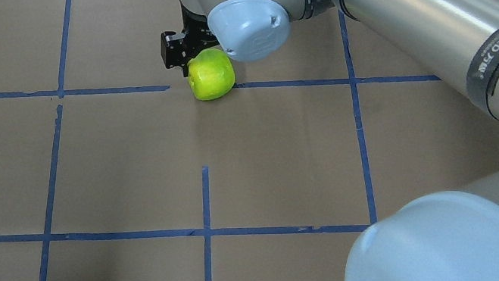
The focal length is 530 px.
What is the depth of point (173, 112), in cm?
86.7
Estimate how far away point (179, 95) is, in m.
0.88
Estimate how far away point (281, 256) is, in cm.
76.7
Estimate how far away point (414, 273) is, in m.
0.22
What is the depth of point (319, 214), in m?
0.79
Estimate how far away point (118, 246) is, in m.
0.78
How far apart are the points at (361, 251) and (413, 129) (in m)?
0.63
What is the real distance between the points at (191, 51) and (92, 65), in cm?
20.2
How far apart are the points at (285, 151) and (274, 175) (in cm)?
4.4
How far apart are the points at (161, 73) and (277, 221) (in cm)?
30.9
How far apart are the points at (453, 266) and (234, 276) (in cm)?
57.9
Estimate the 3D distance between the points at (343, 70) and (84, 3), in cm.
47.4
